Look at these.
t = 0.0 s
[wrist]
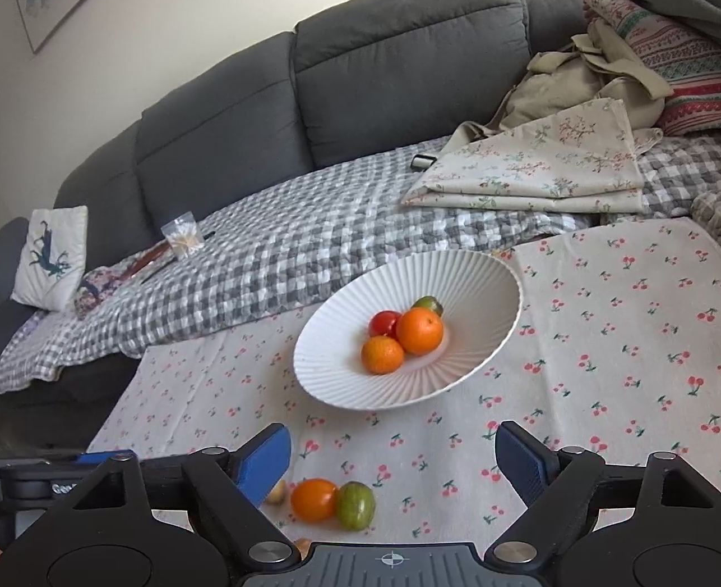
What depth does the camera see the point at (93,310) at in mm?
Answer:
905 millimetres
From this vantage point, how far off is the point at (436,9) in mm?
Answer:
794 millimetres
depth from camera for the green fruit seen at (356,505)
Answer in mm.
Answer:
253 millimetres
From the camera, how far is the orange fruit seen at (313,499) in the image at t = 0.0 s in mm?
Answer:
270 millimetres
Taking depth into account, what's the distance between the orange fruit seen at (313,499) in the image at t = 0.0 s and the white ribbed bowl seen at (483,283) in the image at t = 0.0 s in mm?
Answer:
244 millimetres
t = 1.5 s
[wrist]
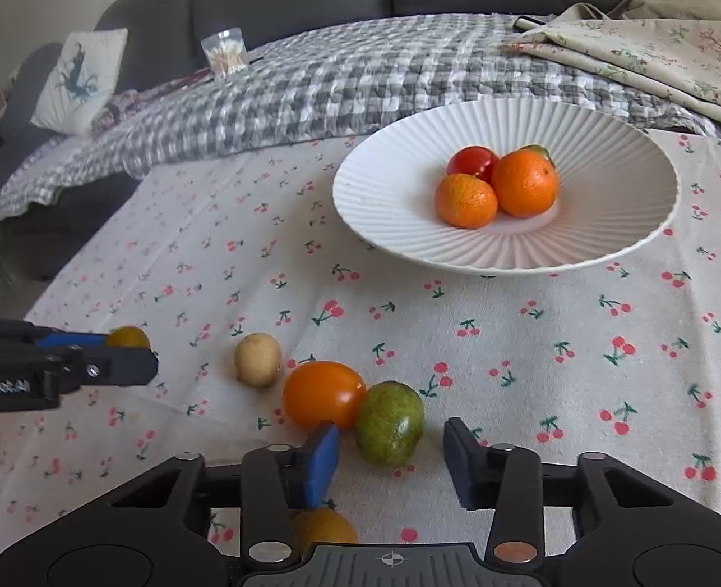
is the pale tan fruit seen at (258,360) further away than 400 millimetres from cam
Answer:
no
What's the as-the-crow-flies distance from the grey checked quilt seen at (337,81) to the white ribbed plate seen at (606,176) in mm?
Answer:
304 millimetres
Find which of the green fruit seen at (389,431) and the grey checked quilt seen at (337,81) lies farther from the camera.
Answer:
the grey checked quilt
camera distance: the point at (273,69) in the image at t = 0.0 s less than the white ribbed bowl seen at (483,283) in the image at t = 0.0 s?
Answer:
no
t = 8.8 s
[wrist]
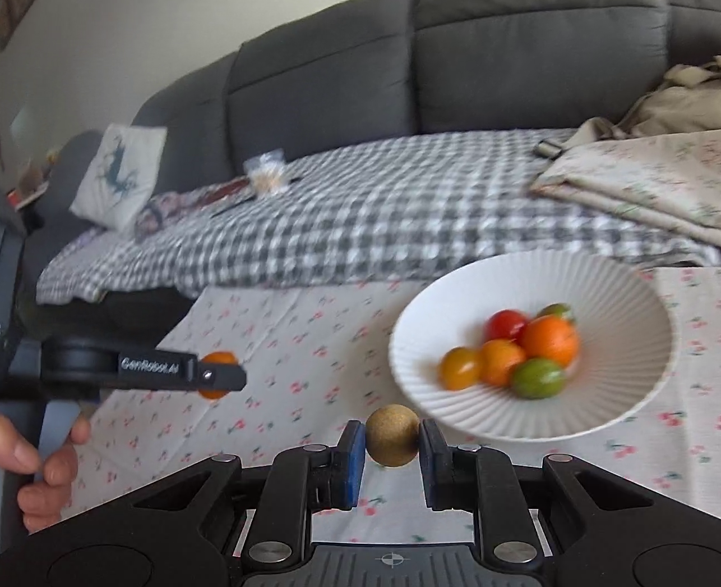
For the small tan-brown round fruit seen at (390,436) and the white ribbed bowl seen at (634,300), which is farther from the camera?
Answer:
the white ribbed bowl
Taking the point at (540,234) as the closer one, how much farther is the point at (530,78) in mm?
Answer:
323 millimetres
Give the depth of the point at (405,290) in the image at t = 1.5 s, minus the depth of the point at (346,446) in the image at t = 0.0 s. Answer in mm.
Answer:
-92 millimetres
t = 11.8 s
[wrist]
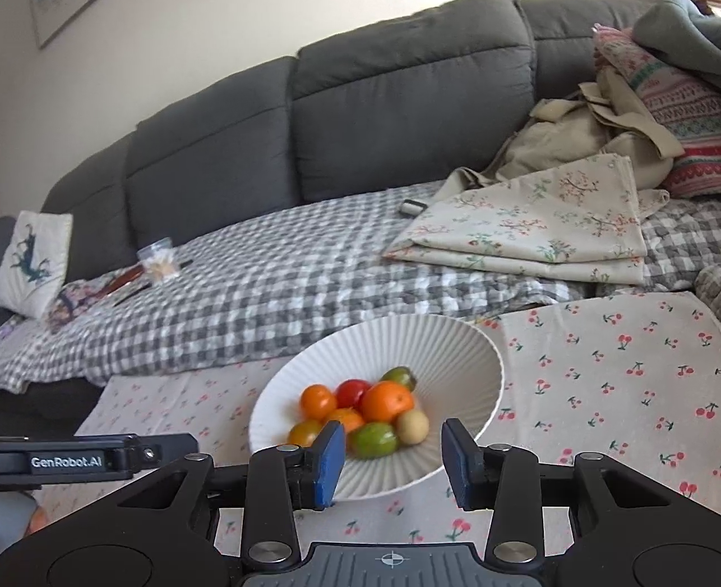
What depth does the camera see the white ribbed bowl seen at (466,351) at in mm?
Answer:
349 millimetres
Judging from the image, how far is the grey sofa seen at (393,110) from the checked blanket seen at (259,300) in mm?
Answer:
557 millimetres
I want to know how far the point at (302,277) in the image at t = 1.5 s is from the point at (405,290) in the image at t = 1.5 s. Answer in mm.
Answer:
69 millimetres
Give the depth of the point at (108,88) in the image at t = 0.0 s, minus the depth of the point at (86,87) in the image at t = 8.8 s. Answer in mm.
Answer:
-344 millimetres
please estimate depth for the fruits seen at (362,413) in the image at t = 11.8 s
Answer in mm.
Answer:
327 millimetres
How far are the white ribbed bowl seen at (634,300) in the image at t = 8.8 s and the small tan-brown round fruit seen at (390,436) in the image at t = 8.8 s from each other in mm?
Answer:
260 millimetres
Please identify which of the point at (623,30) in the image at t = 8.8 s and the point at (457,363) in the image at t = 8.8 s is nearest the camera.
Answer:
the point at (457,363) in the image at t = 8.8 s
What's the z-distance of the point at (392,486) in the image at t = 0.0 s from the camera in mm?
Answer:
276 millimetres
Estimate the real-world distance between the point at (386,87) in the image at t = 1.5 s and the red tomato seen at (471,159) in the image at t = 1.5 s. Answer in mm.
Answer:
188 millimetres
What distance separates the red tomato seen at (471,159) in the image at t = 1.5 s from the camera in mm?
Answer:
255 millimetres
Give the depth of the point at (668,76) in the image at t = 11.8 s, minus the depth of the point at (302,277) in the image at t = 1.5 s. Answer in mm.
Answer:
167 millimetres
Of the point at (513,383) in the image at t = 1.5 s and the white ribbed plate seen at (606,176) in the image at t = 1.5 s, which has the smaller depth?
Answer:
the point at (513,383) in the image at t = 1.5 s
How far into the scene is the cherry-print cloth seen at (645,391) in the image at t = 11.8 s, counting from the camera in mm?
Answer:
265 millimetres
